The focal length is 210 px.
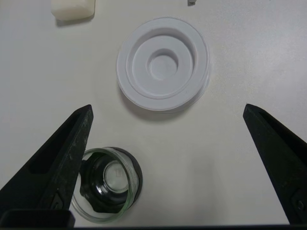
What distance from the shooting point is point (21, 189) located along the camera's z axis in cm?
6.7

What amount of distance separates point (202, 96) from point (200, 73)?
0.04 m

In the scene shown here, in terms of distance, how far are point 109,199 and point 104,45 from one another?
200 millimetres

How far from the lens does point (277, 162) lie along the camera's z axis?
0.295ft

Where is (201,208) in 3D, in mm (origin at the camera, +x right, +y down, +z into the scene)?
(54, 104, 229)

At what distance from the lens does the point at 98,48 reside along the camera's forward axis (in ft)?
0.94

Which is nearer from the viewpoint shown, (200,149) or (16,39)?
(200,149)

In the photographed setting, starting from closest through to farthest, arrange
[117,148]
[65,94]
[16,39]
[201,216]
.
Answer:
1. [201,216]
2. [117,148]
3. [65,94]
4. [16,39]

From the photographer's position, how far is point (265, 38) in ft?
0.73

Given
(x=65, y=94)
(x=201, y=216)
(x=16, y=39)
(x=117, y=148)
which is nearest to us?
(x=201, y=216)

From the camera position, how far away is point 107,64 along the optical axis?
0.919 ft

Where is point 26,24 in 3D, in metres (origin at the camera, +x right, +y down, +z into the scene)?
(-0.207, -0.147, 0.333)

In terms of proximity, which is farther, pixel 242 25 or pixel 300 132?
pixel 242 25

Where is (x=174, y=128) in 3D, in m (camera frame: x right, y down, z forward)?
(0.025, 0.016, 0.245)

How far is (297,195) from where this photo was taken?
0.08 m

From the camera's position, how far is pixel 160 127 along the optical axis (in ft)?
0.82

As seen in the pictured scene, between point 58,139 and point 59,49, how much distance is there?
0.26 m

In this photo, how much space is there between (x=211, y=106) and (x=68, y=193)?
7.32 inches

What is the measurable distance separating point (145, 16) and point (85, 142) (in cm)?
21.7

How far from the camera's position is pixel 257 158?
0.22 metres

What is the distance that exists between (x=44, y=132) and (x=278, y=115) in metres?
0.31

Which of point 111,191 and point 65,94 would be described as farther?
point 65,94

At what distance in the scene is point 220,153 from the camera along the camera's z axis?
0.748 ft
